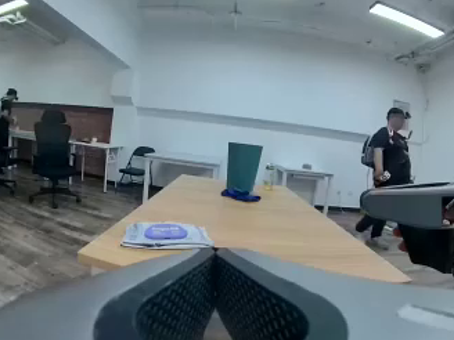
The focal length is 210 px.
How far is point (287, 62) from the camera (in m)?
3.360
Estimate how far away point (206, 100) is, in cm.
347.2
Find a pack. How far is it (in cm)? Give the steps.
Location: (165, 235)
Edge pixels: (123, 235), (208, 235)
Apparent size = 208 - 123 = 85 px
Real size ~ 22.0 cm
Distance = focal length * real size / apparent size = 210 * 22.0 / 85 = 54.4 cm
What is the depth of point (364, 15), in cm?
259.2
